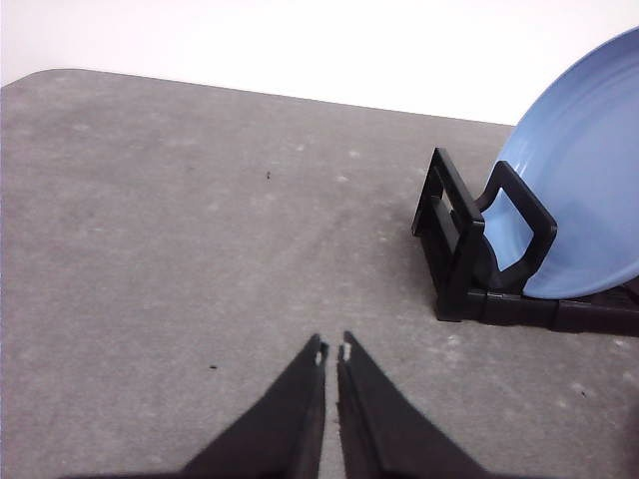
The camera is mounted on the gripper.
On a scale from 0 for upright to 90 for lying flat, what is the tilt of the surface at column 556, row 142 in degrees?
20
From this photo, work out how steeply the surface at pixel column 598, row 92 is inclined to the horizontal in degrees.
90
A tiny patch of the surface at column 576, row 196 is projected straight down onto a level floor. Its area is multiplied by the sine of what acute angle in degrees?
27
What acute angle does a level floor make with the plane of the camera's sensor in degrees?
57
